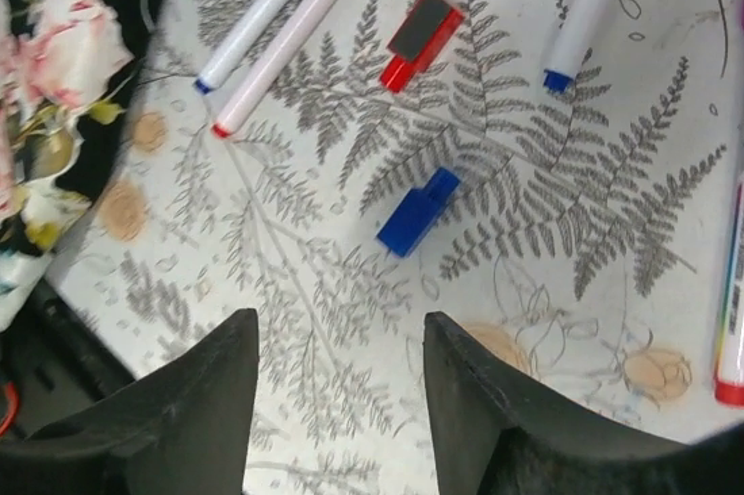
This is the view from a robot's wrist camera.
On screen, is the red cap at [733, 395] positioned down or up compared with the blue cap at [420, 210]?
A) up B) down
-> B
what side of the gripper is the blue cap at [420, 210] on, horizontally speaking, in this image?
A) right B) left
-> A
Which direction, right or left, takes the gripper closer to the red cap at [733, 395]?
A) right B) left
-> A
